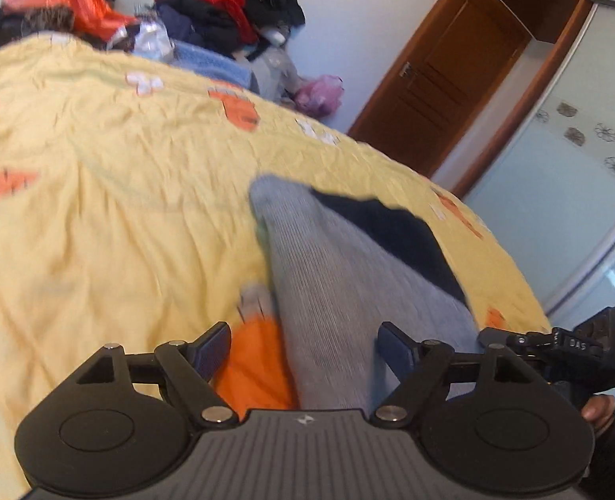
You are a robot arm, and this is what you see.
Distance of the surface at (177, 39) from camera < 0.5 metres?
no
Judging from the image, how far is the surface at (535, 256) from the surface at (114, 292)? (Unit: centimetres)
127.8 centimetres
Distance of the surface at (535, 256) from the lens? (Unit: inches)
36.3 inches
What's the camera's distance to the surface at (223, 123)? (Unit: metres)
0.374 metres
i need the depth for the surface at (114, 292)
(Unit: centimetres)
14.3 centimetres
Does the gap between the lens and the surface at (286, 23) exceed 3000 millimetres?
no
